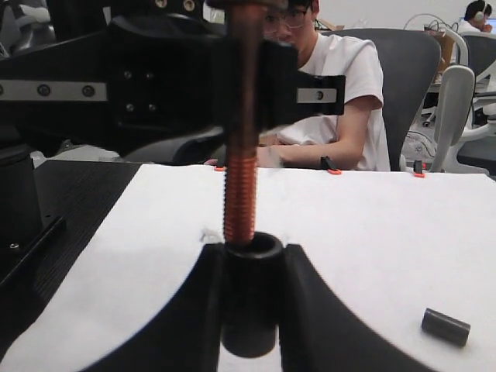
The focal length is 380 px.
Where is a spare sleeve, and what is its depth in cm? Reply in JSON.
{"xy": [446, 326], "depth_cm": 29.8}
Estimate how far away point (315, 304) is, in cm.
8.2
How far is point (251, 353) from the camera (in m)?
0.103
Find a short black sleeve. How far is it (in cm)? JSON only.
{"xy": [249, 297], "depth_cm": 9.9}
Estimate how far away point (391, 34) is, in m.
1.157
